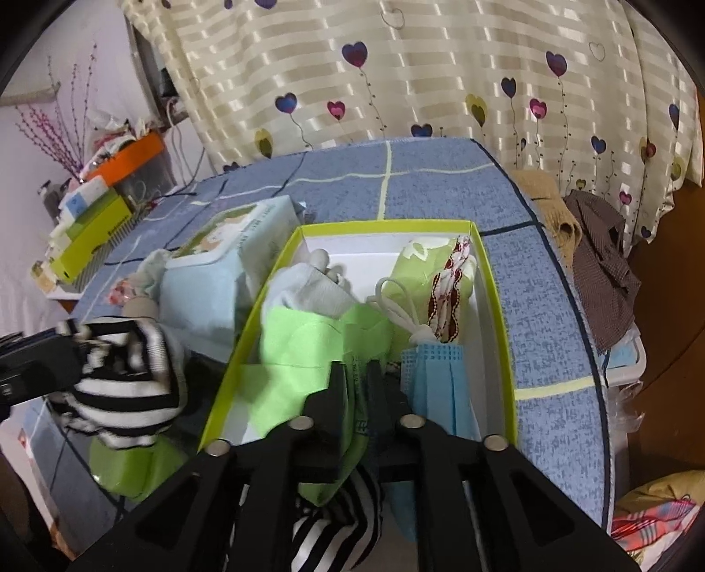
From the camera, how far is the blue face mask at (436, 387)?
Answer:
3.9 in
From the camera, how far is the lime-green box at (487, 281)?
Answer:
6.4 in
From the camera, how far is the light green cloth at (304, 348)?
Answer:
5.5 in
